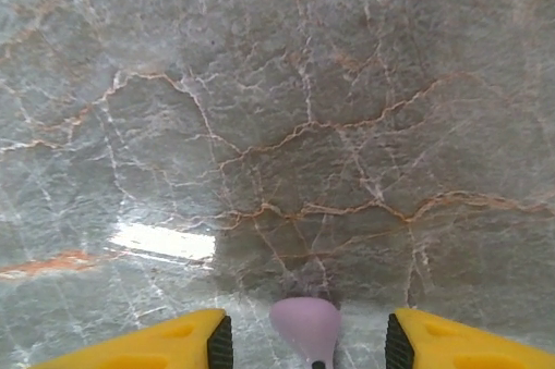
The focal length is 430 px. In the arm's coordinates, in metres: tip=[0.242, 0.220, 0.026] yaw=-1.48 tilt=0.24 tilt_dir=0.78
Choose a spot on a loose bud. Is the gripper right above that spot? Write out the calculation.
Loose bud: at (305, 329)
Where the gripper would land: (313, 308)
Offset right in the image ≈ -0.002 m
Offset up in the image ≈ -0.004 m
Image right, in the arm's axes = (cos(yaw), sin(yaw)) = (cos(-1.48), sin(-1.48)) = (0.091, -0.996)
Image up, in the arm's axes = (-sin(yaw), cos(yaw)) = (0.996, 0.091)
Move = offset right · image right + offset up · image up = -0.002 · (0.091, -0.996) + (-0.004) · (0.996, 0.091) = (-0.004, 0.002) m
Goal = tip + move = (0.242, 0.220) + (-0.004, 0.002) = (0.238, 0.222) m
Distance to move = √((-0.004)² + 0.002²) = 0.004 m
Lined up (within 0.02 m)? 0.004 < 0.02, so yes
